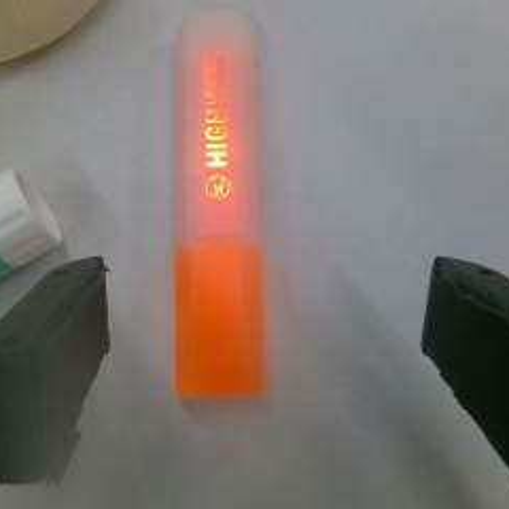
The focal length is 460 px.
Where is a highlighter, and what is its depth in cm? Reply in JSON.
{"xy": [219, 310], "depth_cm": 11.9}
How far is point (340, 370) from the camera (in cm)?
12.7
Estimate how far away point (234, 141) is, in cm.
13.3
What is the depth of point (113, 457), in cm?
12.5
